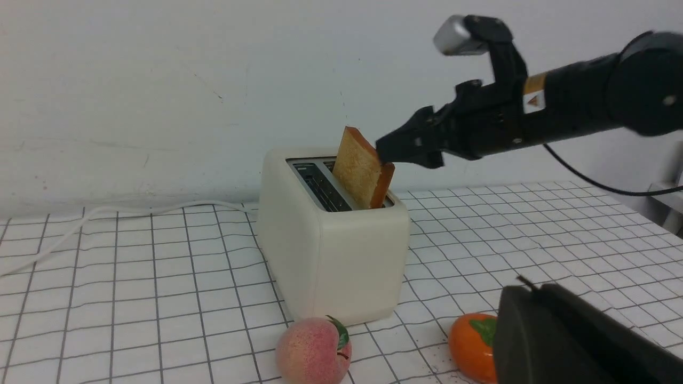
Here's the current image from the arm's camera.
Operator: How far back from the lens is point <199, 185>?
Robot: 78.9 cm
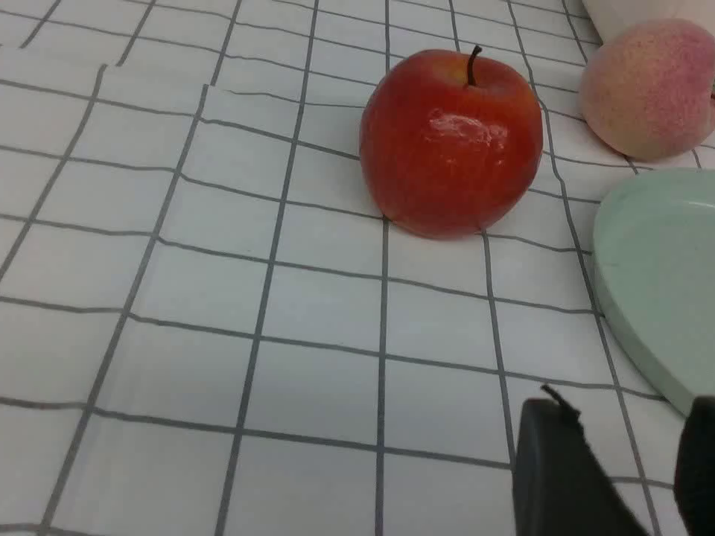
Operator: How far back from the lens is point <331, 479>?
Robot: 22.5 cm
